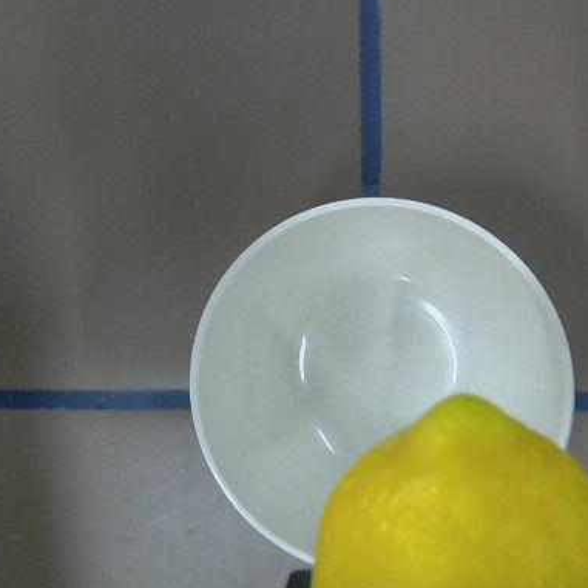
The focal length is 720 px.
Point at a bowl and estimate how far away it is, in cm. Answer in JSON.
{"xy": [364, 310], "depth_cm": 34.2}
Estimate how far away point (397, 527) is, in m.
0.127
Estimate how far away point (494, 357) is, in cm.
33.1
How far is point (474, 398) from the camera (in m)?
0.152
